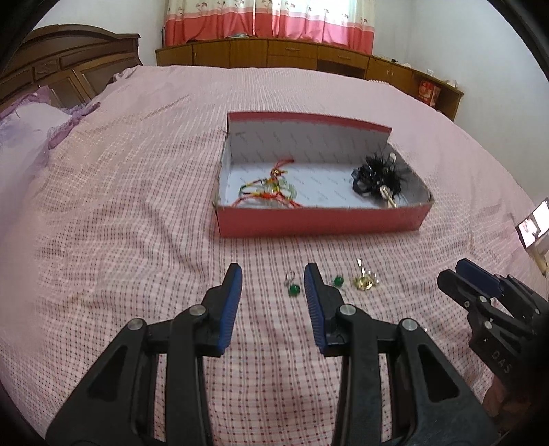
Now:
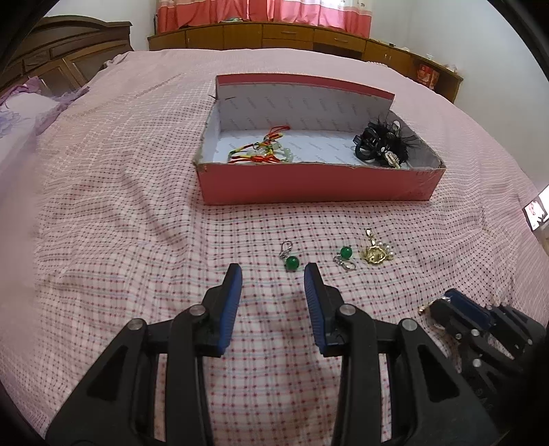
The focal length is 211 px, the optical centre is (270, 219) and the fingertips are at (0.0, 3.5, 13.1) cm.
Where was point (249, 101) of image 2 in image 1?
[257, 136]
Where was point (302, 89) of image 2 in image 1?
[305, 125]
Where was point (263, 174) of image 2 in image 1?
[271, 215]
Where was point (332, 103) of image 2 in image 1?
[333, 137]
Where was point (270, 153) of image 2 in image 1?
[276, 189]
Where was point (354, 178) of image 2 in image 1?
[349, 217]
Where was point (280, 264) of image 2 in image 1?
[285, 290]
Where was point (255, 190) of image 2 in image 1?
[264, 227]
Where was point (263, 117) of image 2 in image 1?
[270, 150]
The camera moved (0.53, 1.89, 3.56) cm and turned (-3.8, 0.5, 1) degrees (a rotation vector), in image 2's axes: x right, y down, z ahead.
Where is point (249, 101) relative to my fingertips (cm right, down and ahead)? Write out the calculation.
Same point in image 1: (257, 136)
Lens distortion: too large to triangulate
Depth: about 26.3 cm
Right of the camera: about -3.0 cm
Down from the camera: about -16.5 cm
From the fingertips = (right, down, depth) - fingertips = (-3.0, -16.5, 26.3) - (0.0, 3.5, 13.1) = (-3.0, -20.0, 13.2) cm
Between the fingers? no
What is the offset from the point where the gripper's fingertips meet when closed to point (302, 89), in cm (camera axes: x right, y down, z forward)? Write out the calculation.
Same point in image 1: (305, 125)
Lens distortion: too large to triangulate
Depth: about 25.3 cm
Right of the camera: about 4.4 cm
Down from the camera: about -18.3 cm
From the fingertips = (right, down, depth) - fingertips = (4.4, -18.3, 25.3) - (0.0, 3.5, 13.1) = (4.4, -21.8, 12.2) cm
Between the fingers? no
